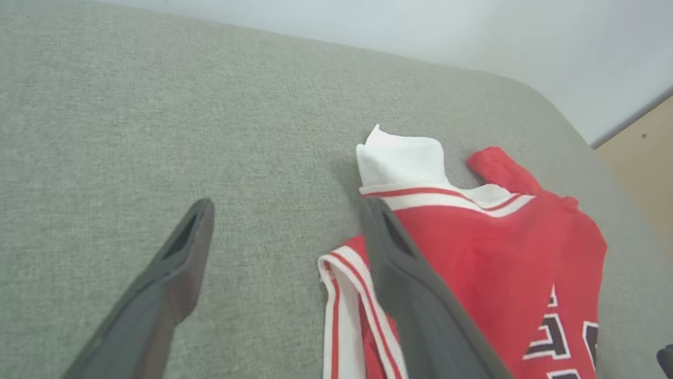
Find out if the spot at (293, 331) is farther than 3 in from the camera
Yes.
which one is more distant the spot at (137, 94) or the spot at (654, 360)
The spot at (654, 360).
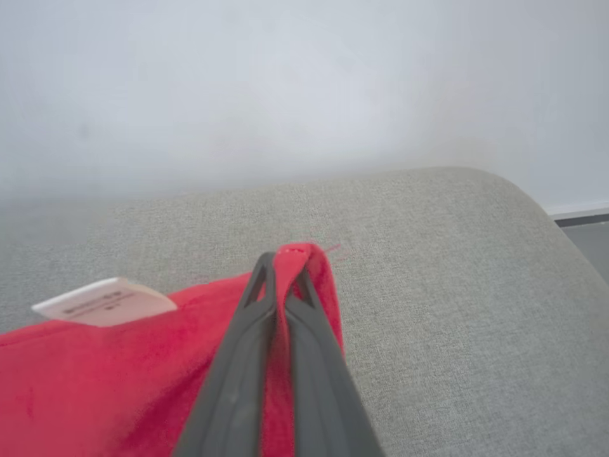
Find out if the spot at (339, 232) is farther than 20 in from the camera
No.
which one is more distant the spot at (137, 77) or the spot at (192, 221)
The spot at (137, 77).
